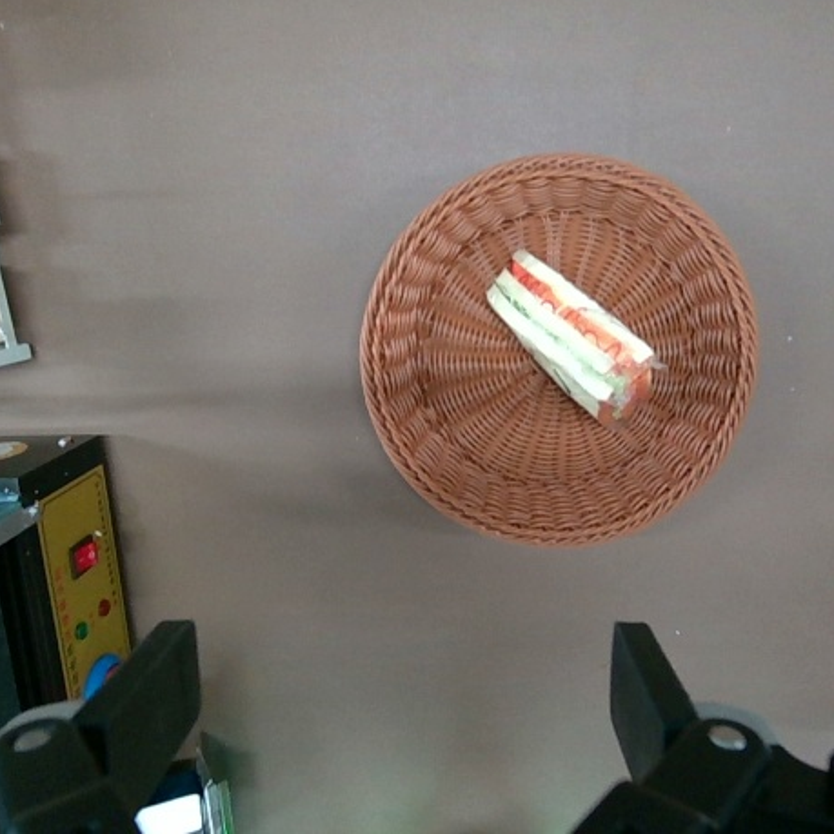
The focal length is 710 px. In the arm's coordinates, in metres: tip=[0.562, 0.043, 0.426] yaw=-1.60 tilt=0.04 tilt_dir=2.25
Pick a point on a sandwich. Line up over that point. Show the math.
Sandwich: at (571, 337)
Spot straight below the gripper: (460, 373)
Offset right in the image ≈ 0.078 m
Offset up in the image ≈ 0.037 m
Image right, in the arm's axes = (cos(yaw), sin(yaw)) = (cos(-1.60), sin(-1.60)) = (-0.029, -1.000)
Image up, in the arm's axes = (-sin(yaw), cos(yaw)) = (1.000, -0.029)
Move = offset right × image right + offset up × image up = 0.078 × (-0.029, -1.000) + 0.037 × (1.000, -0.029) = (0.035, -0.079) m
Goal = tip + move = (0.562, 0.043) + (0.035, -0.079) = (0.597, -0.036) m
Length of the move = √(0.035² + (-0.079)²) = 0.086 m
Lined up already (within 0.02 m)? 0.086 ≥ 0.02, so no
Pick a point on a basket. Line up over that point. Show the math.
Basket: at (442, 418)
Spot straight below the gripper: (460, 373)
Offset right in the image ≈ -0.015 m
Offset up in the image ≈ -0.037 m
Image right, in the arm's axes = (cos(yaw), sin(yaw)) = (cos(-1.60), sin(-1.60)) = (-0.029, -1.000)
Image up, in the arm's axes = (-sin(yaw), cos(yaw)) = (1.000, -0.029)
Move = offset right × image right + offset up × image up = -0.015 × (-0.029, -1.000) + (-0.037) × (1.000, -0.029) = (-0.037, 0.016) m
Goal = tip + move = (0.562, 0.043) + (-0.037, 0.016) = (0.525, 0.059) m
Length of the move = √((-0.037)² + 0.016²) = 0.040 m
Lined up already (within 0.02 m)? 0.040 ≥ 0.02, so no
